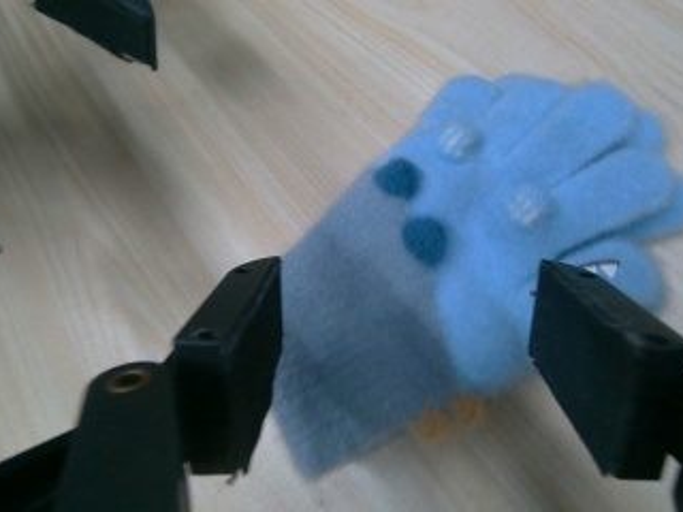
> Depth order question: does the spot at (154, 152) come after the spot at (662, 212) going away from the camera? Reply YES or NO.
YES
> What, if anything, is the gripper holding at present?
The gripper does not appear to be holding anything, as its jaws are apart.
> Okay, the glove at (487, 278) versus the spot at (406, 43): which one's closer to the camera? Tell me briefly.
Should be the glove at (487, 278).
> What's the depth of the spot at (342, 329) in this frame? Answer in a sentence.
That's 13 centimetres.
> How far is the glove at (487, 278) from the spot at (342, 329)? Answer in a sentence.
That's roughly 4 centimetres.
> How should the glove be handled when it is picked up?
It should be pinched firmly by a fold of its soft fabric and lifted without snagging the knit.
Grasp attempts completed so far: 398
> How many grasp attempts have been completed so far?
398 grasp attempts.
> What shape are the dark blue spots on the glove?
The dark blue spots are roughly round.
